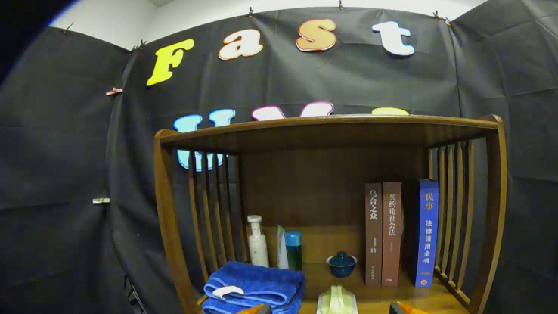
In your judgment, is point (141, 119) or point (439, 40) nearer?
point (439, 40)

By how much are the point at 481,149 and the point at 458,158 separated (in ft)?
1.694

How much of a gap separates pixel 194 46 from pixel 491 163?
4.742 ft

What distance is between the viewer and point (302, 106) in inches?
40.57

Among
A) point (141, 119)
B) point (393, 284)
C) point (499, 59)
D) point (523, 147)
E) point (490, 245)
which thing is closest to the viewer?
point (490, 245)

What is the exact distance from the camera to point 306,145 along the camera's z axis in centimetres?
58.7

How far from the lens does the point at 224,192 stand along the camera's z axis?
1.999ft

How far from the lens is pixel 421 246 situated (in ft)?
1.338

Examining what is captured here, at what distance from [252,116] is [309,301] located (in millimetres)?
865

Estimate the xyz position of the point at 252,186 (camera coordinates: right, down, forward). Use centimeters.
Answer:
(-7.5, 9.3, 70.1)

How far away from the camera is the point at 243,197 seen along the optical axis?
696 millimetres

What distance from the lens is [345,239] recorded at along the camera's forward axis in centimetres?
61.7

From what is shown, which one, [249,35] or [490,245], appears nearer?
[490,245]

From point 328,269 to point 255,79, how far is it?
951 mm

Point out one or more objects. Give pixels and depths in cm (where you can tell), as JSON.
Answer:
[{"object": "white bottle", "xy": [257, 240], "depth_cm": 56.0}, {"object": "folded blue towel", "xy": [255, 289], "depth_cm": 38.9}, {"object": "small blue lidded cup", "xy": [341, 263], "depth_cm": 50.9}, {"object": "scrub brush", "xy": [337, 306], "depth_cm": 32.3}, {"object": "teal box", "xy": [292, 249], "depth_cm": 53.3}, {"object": "countertop", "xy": [387, 309]}]

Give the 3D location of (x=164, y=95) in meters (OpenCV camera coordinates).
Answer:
(-0.621, -0.403, 1.193)

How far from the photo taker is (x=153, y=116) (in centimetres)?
118.4

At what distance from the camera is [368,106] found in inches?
38.34
